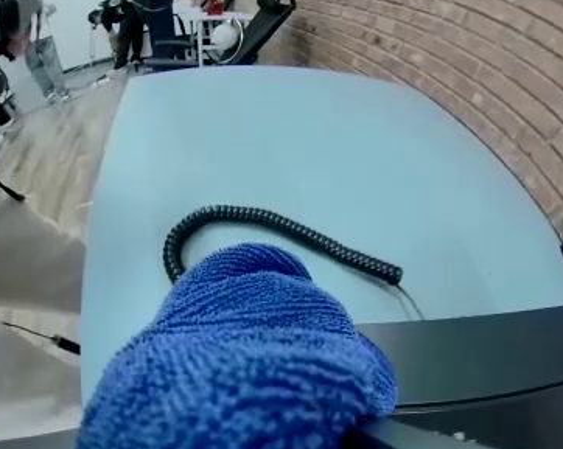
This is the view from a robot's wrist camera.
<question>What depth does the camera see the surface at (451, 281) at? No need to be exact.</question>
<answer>Looks like 199 mm.</answer>
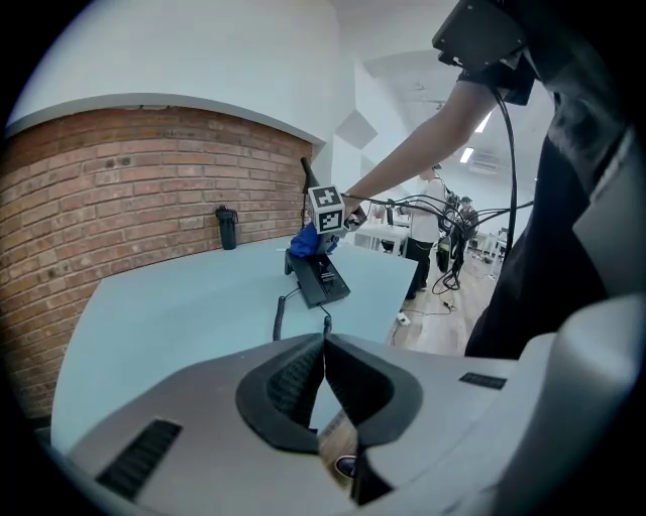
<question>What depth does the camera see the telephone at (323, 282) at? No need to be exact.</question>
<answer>Looks like 385 mm.</answer>
